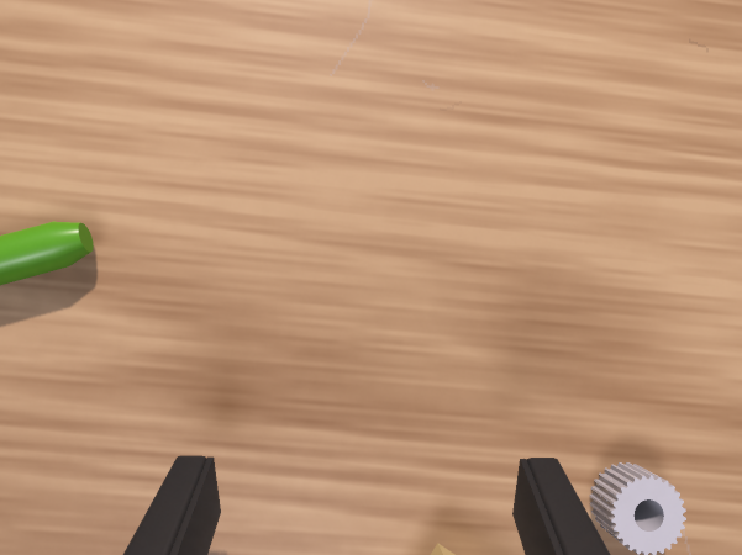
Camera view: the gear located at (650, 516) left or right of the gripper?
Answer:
Right for the gear located at (650, 516).
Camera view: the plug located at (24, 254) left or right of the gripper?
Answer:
Left for the plug located at (24, 254).
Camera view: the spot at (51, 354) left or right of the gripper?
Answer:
Left for the spot at (51, 354).
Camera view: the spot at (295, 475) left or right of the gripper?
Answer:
Left for the spot at (295, 475).
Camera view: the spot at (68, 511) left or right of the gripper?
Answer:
Left for the spot at (68, 511).
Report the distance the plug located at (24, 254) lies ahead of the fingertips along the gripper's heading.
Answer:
3.1cm from the fingertips.
